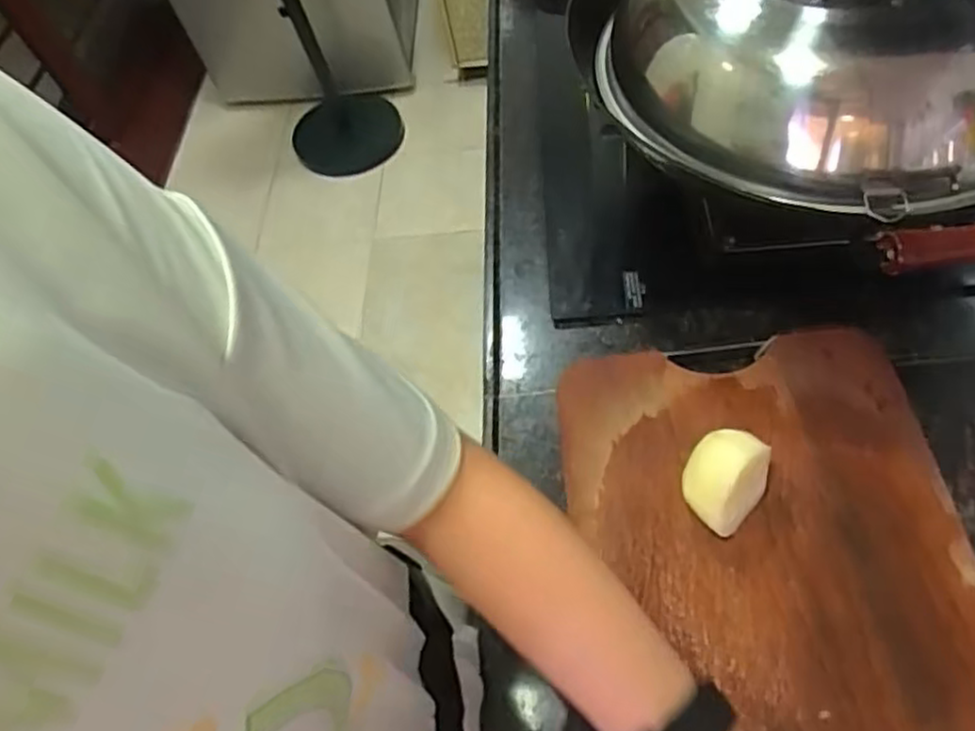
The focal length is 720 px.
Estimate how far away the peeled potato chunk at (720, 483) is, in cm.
50.8
